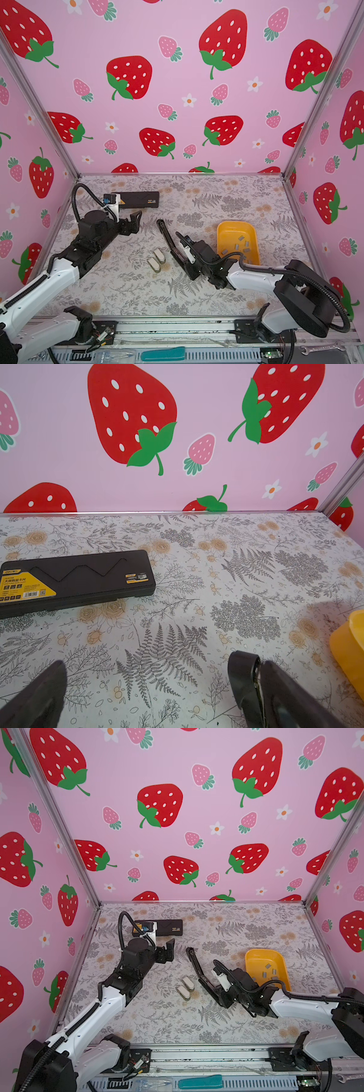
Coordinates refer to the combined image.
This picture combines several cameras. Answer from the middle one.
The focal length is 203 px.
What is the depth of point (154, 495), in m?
0.545
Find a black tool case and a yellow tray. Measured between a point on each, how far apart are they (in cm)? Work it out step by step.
Black tool case: pixel (77, 581), depth ~ 34.3 cm
Yellow tray: pixel (339, 641), depth ~ 34.5 cm
Offset across the image ~ 45.4 cm
Depth offset = 34.5 - 34.3 = 0.2 cm
Straight-line distance = sqrt(offset across the image**2 + depth offset**2) = sqrt(45.4**2 + 0.2**2) = 45.4 cm
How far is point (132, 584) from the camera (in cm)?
35.6
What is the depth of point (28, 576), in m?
0.332
